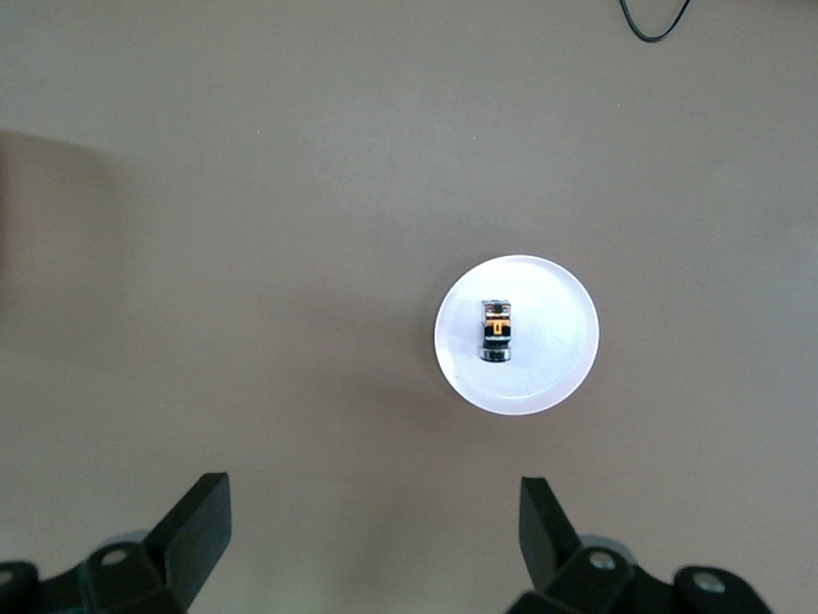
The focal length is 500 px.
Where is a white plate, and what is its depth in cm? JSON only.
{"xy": [555, 325], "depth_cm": 57.0}
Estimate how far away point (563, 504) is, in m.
0.611
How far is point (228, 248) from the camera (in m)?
0.576
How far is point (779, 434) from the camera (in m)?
0.586
